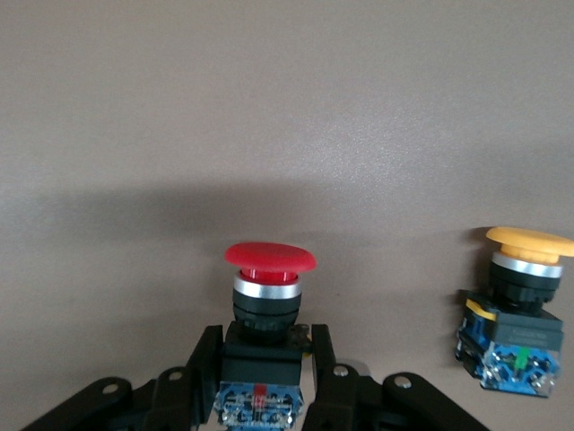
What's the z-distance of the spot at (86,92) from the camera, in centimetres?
Approx. 17.7 centimetres.
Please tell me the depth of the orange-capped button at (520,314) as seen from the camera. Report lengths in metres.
Approx. 0.163 metres.
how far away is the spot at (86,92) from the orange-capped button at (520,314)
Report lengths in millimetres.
Approx. 241 millimetres.
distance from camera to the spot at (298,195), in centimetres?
Approx. 18.3 centimetres.
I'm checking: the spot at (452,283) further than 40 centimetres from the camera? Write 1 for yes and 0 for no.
0
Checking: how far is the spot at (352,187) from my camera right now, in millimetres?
Approx. 183 millimetres.
